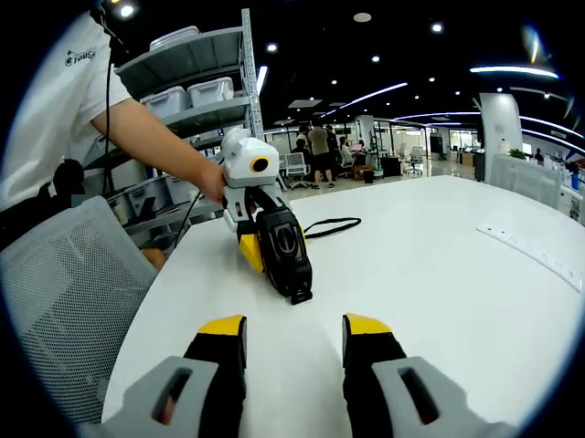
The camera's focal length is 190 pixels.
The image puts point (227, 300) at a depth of 8.0 in.
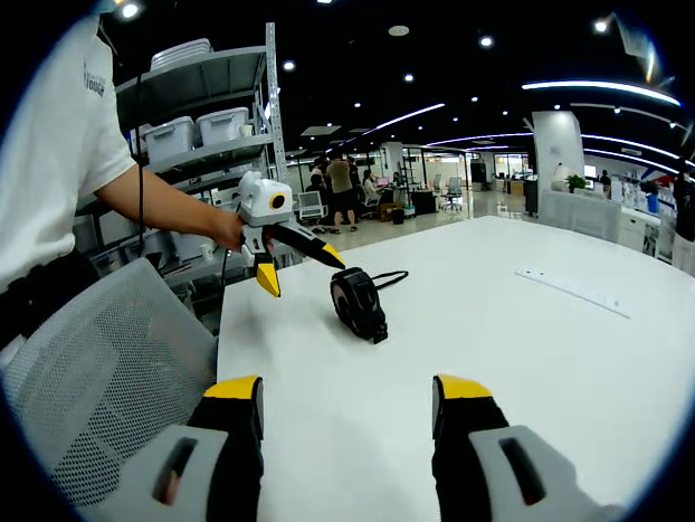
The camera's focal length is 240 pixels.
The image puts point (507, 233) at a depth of 27.4 in.
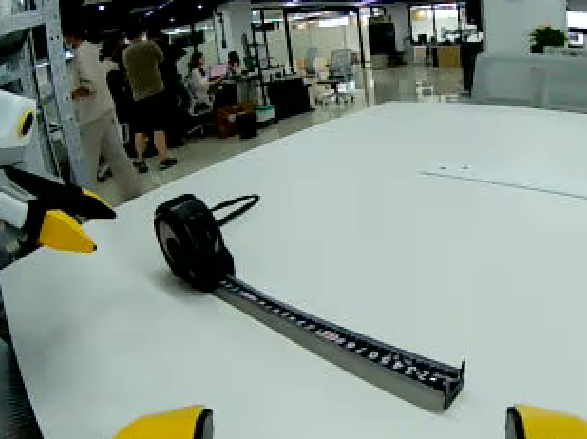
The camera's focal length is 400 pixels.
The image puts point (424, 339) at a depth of 10.5 in.
